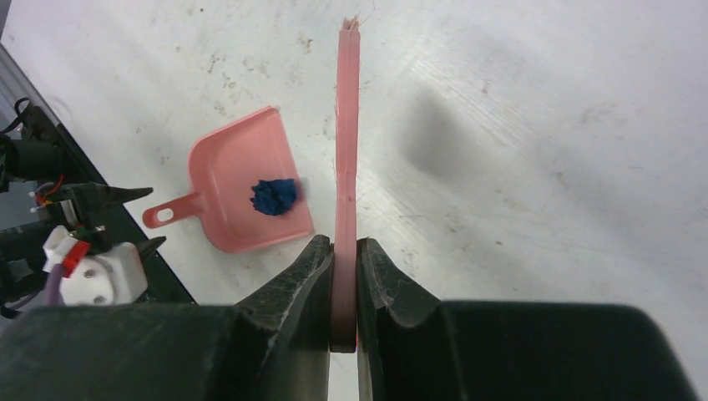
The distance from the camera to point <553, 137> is 29.2 cm.
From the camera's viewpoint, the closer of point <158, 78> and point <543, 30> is point <543, 30>.
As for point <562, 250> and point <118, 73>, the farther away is point <118, 73>.
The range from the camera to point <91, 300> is 25.0 cm.
